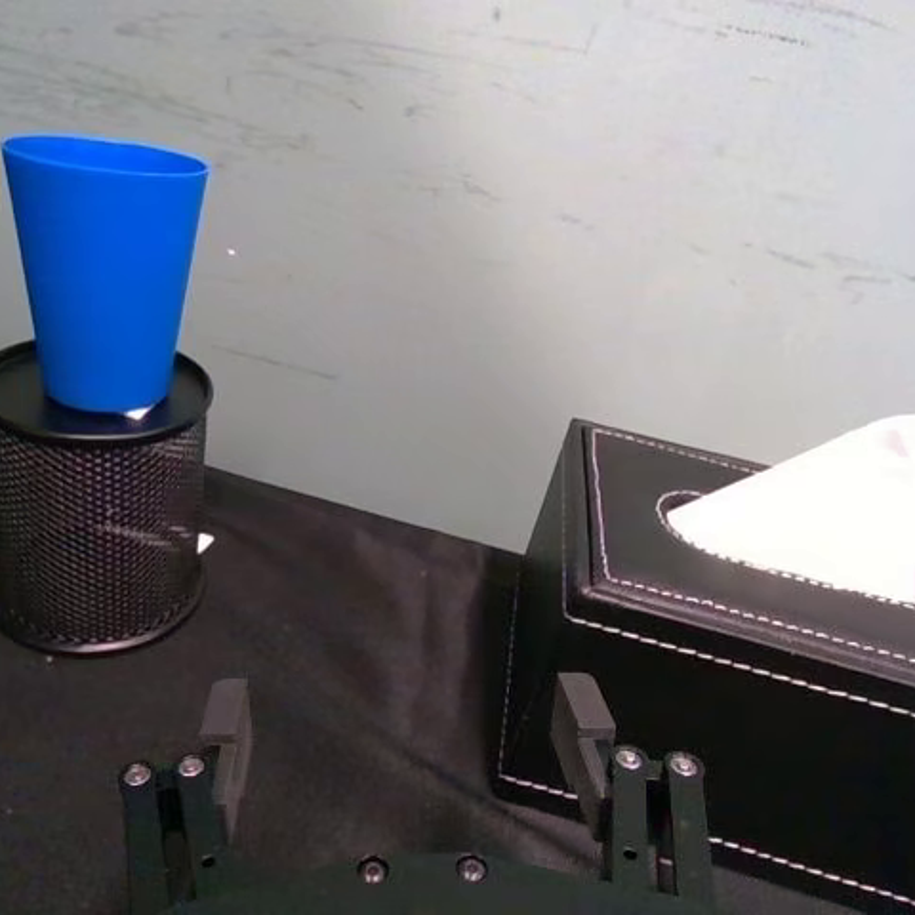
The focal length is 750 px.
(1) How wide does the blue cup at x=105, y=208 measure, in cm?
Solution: 5.0 cm
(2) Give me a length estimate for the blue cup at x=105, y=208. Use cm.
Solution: Around 9.4 cm long.
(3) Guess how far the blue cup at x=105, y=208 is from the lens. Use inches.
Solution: Estimated at 8.4 in.
